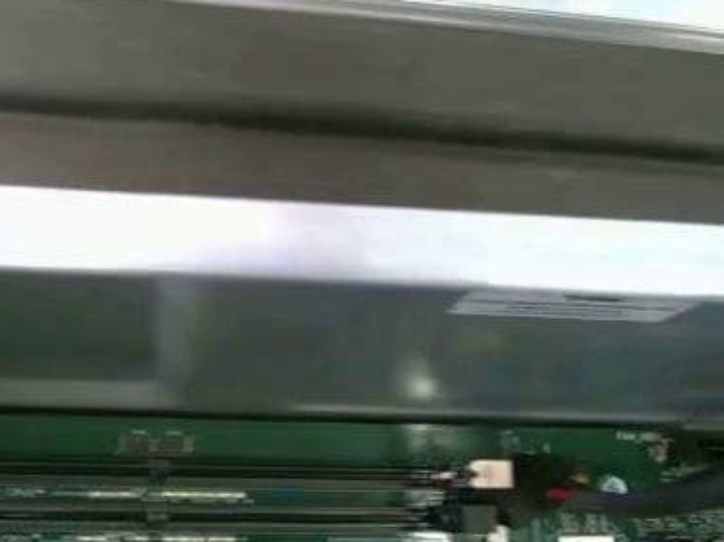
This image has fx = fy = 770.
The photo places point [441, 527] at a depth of 18.7 cm.
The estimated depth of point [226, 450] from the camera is 18.4 cm.
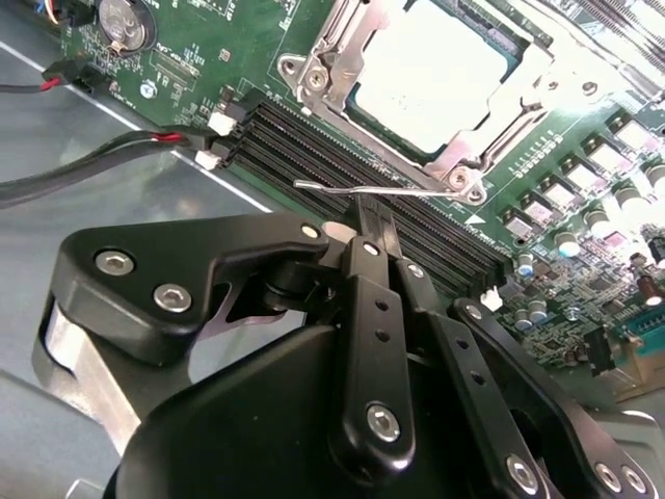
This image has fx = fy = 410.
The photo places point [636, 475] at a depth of 8.1 cm.
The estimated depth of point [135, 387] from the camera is 6.5 cm.
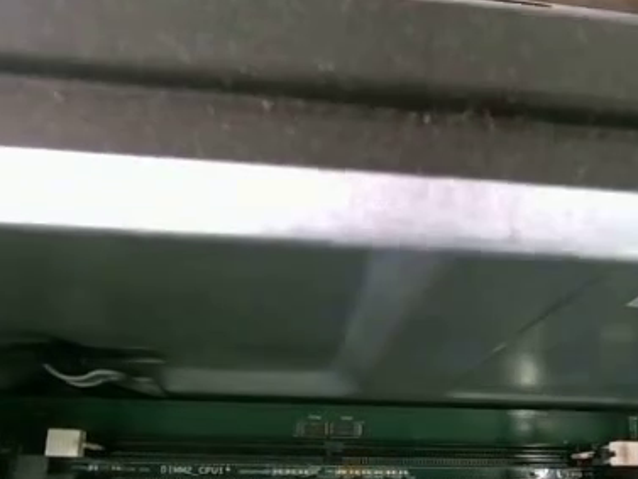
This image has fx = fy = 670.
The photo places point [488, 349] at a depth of 12.7 cm.
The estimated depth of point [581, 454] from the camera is 17.6 cm.
